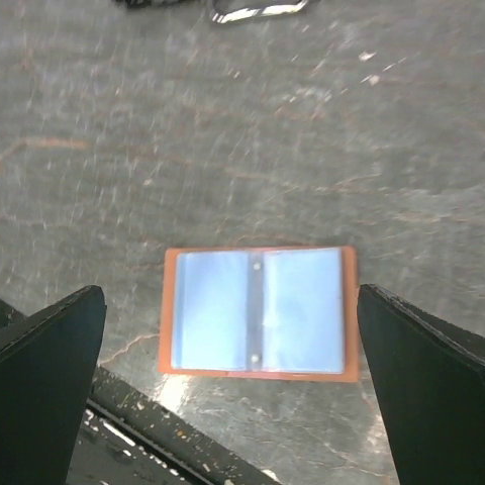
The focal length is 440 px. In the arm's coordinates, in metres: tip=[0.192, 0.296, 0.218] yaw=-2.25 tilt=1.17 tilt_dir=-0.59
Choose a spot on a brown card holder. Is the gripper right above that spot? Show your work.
Brown card holder: at (348, 376)
Spot straight below the gripper: (287, 333)
Offset right in the image ≈ 0.044 m
Offset up in the image ≈ -0.032 m
Image right, in the arm's axes = (cos(yaw), sin(yaw)) = (cos(-2.25), sin(-2.25)) = (-0.628, -0.778)
Image up, in the arm's axes = (-sin(yaw), cos(yaw)) = (0.778, -0.628)
Move = offset right × image right + offset up × image up = 0.044 × (-0.628, -0.778) + (-0.032) × (0.778, -0.628) = (-0.053, -0.014) m
Goal = tip + move = (0.192, 0.296) + (-0.053, -0.014) = (0.139, 0.282) m
Length of the move = √((-0.053)² + (-0.014)²) = 0.055 m
Lined up (within 0.02 m)? 0.055 ≥ 0.02, so no
